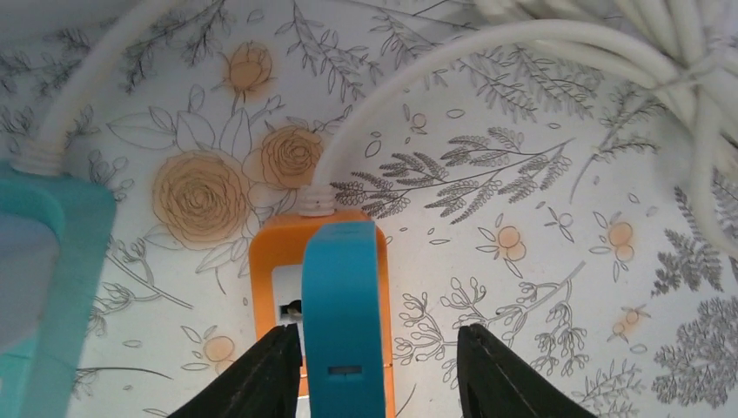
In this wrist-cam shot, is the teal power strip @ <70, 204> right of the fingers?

No.

